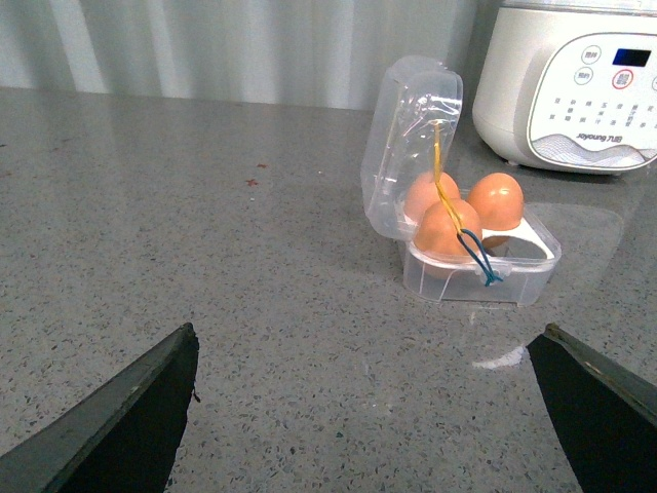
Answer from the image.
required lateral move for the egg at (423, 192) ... right
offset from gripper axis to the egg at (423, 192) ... right 5.5 centimeters, down 3.3 centimeters
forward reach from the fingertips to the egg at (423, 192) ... 17.9 centimeters
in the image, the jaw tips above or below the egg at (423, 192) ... below
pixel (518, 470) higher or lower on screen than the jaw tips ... lower
